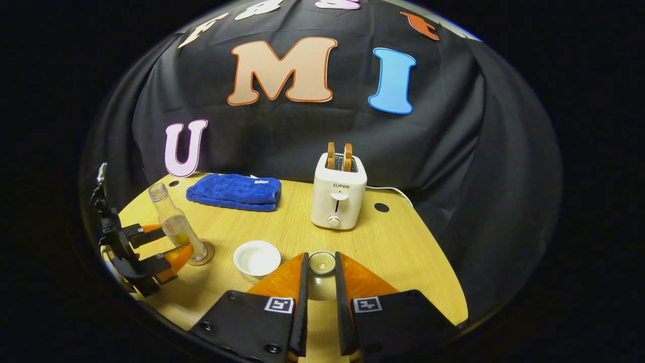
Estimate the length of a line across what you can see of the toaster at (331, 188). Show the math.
Real size ≈ 11.5 cm
Edges: (313, 186), (364, 193)
Size in the image = √((364 − 313)² + (193 − 186)²) = 51 px
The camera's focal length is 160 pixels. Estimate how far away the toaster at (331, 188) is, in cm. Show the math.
Distance = focal length × real size / size in the image = 160 × 11.5 / 51 = 36.1 cm
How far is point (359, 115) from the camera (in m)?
0.488
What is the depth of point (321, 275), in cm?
11.9
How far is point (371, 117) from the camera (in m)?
0.484
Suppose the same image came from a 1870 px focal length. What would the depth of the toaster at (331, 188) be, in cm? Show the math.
Distance = focal length × real size / size in the image = 1870 × 11.5 / 51 = 421.7 cm
